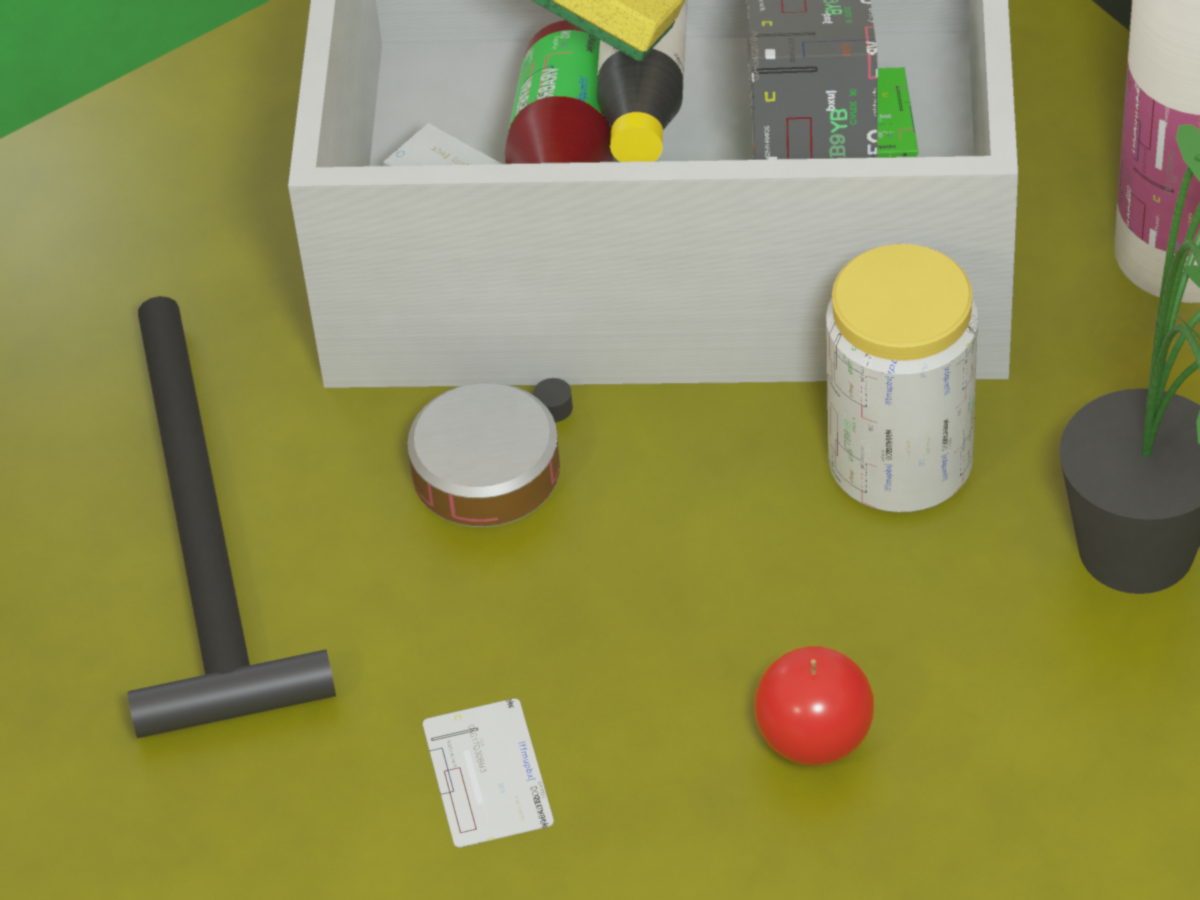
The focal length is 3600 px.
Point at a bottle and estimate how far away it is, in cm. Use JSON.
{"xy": [642, 93], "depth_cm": 208.5}
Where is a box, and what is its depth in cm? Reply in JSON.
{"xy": [812, 79], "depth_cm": 203.7}
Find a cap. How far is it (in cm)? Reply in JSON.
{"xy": [555, 397], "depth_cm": 208.1}
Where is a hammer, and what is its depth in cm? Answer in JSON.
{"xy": [207, 564], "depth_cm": 200.2}
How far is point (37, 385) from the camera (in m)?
2.129
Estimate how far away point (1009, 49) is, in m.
2.021
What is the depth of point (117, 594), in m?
2.025
